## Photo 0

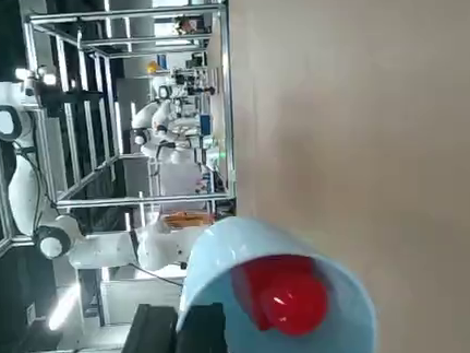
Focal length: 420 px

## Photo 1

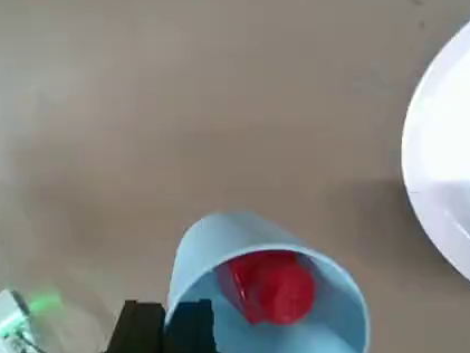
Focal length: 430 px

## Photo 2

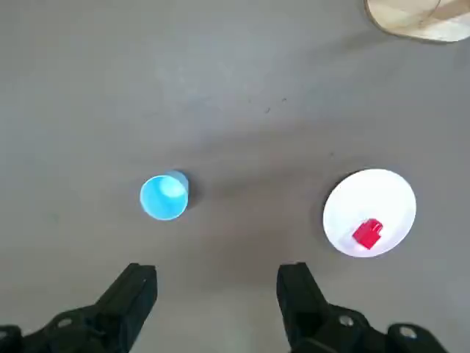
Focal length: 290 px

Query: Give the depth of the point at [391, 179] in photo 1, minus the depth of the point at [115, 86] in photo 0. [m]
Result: -5.72 m.
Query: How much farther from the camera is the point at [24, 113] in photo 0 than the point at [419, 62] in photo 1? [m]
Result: 1.02 m.
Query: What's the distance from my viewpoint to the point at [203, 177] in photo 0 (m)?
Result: Around 5.28 m.
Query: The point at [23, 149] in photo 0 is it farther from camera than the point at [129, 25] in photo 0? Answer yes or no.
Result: No.
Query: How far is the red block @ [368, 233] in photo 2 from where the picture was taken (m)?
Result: Around 0.56 m.
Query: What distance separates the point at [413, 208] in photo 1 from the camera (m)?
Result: Around 0.29 m.
